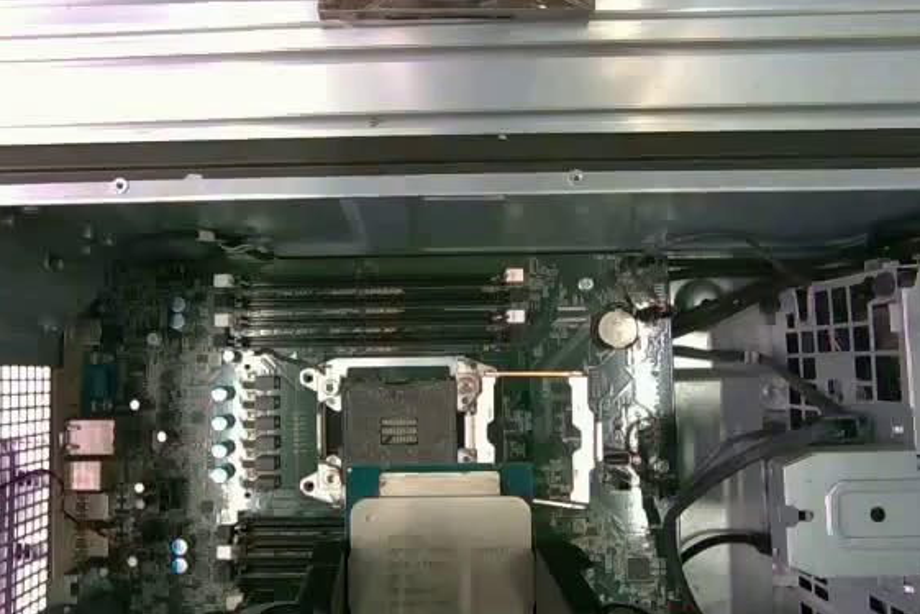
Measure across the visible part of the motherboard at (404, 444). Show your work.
Actual span ≈ 30.3 cm
Endpoints: (63, 444), (673, 444)
Span in the image = 673 - 63 = 610 px
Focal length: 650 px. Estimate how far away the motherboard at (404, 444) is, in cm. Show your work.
Depth = focal length · actual span / span in the image = 650 · 30.3 / 610 = 32.3 cm
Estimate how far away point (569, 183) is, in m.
0.195
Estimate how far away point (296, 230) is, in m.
0.307
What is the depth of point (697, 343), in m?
0.354
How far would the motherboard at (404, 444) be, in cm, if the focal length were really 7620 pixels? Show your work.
Depth = focal length · actual span / span in the image = 7620 · 30.3 / 610 = 378.5 cm
